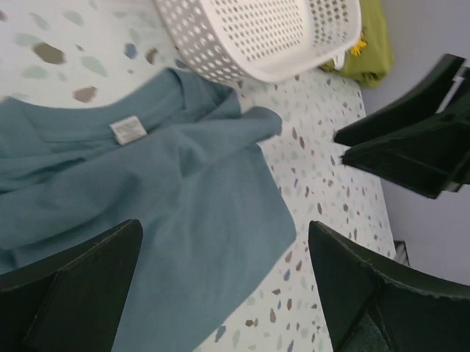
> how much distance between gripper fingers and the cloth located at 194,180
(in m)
0.149 metres.
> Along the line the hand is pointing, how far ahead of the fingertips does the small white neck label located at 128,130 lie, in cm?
12.2 centimetres.
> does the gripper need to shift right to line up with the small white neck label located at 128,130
No.
